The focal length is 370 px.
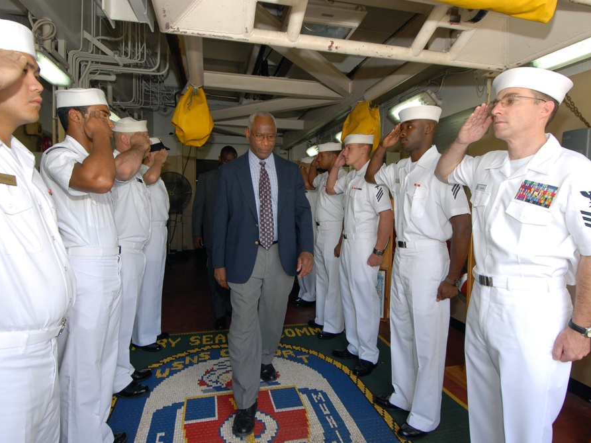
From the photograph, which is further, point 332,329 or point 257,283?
point 332,329

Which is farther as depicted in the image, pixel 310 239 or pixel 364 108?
pixel 364 108

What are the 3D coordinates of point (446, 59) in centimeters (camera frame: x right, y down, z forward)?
(112, -121, 279)

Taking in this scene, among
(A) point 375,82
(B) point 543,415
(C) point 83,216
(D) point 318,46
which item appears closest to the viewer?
(B) point 543,415

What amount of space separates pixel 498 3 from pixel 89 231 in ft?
8.42

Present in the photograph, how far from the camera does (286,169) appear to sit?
293cm

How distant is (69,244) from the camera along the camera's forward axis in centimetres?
212

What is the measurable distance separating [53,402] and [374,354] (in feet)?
9.27

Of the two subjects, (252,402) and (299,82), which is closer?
(252,402)

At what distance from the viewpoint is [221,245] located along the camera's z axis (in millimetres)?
2716

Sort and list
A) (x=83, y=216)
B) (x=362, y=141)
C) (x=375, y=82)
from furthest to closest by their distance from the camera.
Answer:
(x=375, y=82), (x=362, y=141), (x=83, y=216)

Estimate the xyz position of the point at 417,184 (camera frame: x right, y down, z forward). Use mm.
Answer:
(900, -271, 2764)

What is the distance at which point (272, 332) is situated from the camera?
3000 millimetres

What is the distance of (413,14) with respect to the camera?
440cm

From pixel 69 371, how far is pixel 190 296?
420 centimetres

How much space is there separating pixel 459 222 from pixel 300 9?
1733 mm

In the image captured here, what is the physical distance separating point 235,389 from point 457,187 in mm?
2102

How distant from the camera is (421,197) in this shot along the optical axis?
107 inches

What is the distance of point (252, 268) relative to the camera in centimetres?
267

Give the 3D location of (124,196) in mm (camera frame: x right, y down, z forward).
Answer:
(-1561, -233, 3329)

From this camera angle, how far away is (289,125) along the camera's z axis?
811cm

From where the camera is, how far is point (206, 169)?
37.4ft

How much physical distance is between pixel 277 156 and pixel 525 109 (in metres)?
1.78
